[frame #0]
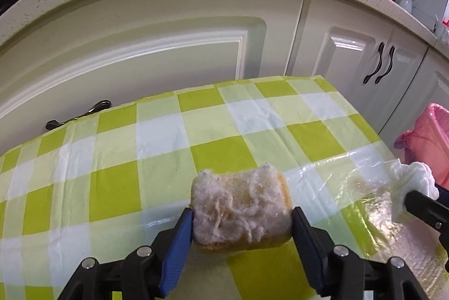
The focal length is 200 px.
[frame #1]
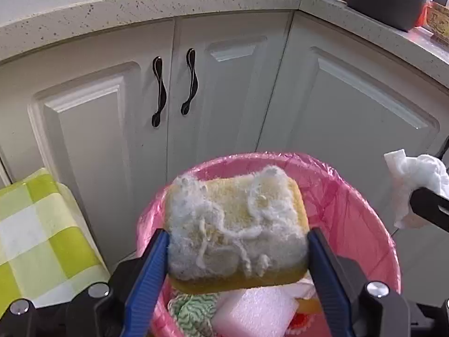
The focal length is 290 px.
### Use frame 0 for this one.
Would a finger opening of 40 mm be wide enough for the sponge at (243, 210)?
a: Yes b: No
b

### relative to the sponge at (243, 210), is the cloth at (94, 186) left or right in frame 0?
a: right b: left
b

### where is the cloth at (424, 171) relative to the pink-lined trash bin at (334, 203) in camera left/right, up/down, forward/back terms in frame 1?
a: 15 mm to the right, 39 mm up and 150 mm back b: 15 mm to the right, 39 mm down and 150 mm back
a

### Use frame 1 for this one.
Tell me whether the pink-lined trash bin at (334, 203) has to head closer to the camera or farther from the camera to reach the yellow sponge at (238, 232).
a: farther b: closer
b

